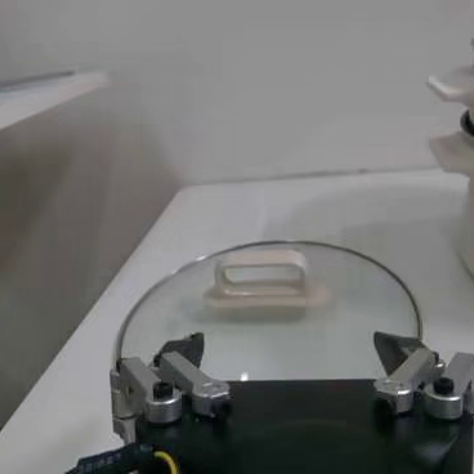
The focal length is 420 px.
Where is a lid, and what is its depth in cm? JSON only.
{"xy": [287, 303], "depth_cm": 38.6}
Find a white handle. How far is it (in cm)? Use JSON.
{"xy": [465, 86], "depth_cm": 33.6}
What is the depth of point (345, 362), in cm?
35.2
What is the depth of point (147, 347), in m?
0.396
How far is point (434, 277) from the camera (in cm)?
44.3
